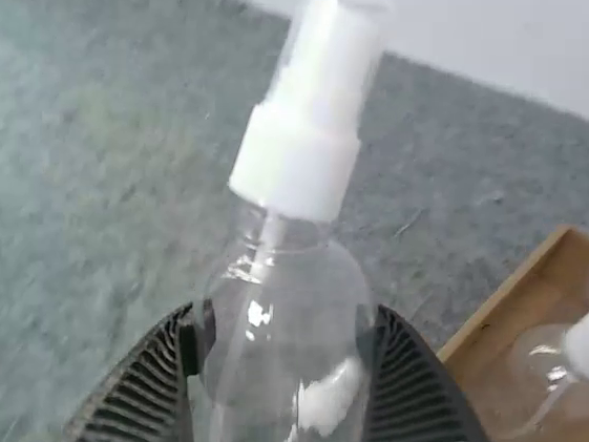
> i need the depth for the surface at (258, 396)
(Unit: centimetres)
12.3 centimetres.
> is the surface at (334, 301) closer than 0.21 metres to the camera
yes
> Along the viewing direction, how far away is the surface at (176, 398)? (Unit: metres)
About 0.095 metres from the camera.
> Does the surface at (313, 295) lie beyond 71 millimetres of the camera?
yes
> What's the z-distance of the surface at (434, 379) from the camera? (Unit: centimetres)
9.6 centimetres, roughly.
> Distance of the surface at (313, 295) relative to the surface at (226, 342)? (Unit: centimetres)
Roughly 2.5 centimetres in a straight line.
